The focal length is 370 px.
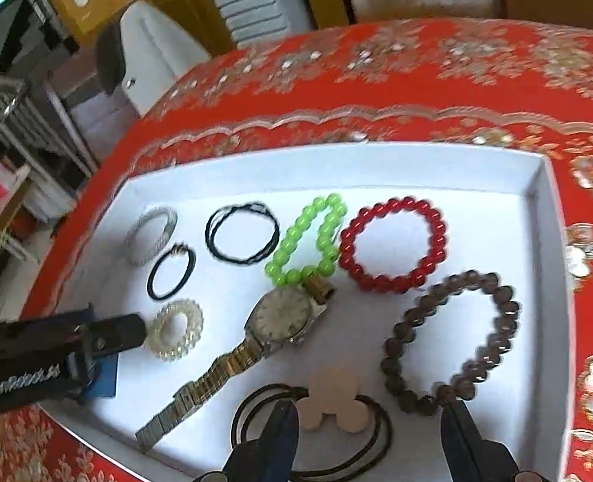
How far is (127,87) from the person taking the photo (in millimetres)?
827

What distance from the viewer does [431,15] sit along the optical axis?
727 mm

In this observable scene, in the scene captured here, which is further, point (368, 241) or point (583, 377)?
point (368, 241)

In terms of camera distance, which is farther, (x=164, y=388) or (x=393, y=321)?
(x=164, y=388)

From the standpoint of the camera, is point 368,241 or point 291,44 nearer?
point 368,241

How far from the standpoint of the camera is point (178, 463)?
0.571 feet

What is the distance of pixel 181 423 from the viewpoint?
7.41 inches

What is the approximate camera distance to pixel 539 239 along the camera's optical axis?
173 millimetres

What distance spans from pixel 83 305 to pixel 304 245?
0.201m

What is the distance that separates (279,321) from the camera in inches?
7.46

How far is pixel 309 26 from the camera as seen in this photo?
1.068 m

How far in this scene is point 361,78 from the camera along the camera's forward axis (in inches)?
13.82

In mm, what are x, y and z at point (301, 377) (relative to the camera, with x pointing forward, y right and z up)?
(178, 2, -68)

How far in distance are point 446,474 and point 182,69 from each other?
0.913m

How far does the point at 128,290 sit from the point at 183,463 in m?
0.150

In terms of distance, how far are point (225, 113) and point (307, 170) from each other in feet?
0.673

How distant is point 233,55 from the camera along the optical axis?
0.554m

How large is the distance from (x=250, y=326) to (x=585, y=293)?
0.600 feet

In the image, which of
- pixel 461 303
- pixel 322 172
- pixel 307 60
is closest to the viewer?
pixel 461 303

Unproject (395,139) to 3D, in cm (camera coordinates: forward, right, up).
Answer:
(26.9, 7.2, 7.9)

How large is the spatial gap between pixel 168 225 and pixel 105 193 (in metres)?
0.189

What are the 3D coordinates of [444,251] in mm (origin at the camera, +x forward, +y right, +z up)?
(185, 78, -4)

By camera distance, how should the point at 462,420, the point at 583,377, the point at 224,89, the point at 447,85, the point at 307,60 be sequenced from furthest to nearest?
the point at 224,89
the point at 307,60
the point at 447,85
the point at 583,377
the point at 462,420
